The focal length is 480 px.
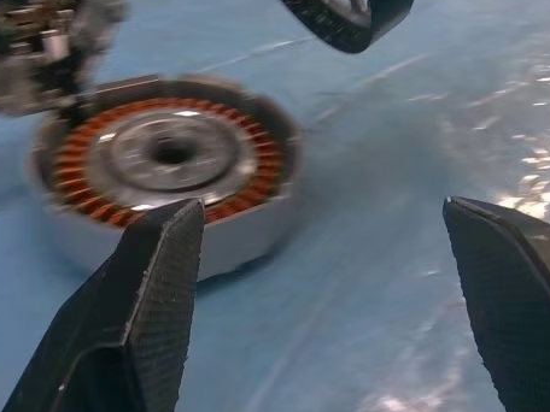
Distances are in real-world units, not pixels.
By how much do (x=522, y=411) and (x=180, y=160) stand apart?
130 millimetres

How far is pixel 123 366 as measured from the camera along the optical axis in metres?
0.061

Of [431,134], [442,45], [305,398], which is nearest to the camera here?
[305,398]

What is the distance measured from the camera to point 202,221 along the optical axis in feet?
0.336

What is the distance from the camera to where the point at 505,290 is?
0.257 feet

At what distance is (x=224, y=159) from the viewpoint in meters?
0.171

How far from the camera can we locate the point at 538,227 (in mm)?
79

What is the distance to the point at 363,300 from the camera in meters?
0.163

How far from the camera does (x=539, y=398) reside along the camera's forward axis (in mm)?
71

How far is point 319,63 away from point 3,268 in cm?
20.3

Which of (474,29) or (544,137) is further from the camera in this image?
(474,29)

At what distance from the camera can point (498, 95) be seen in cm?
27.5

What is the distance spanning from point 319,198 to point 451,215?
0.101 meters

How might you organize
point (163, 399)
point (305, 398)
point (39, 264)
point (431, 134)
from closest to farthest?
point (163, 399)
point (305, 398)
point (39, 264)
point (431, 134)

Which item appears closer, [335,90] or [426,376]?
[426,376]

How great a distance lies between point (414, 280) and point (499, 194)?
71 mm

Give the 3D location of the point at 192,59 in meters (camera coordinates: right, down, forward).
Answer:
(-0.049, -0.087, 0.278)

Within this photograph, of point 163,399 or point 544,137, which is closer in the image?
point 163,399

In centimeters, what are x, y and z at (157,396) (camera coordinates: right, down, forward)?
(-1.7, 2.8, 7.0)

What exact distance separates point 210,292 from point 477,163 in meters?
0.143

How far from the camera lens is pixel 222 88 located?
19.7cm

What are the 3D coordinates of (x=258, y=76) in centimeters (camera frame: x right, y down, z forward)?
(-0.9, -7.4, 26.8)

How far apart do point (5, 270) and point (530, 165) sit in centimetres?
22.9
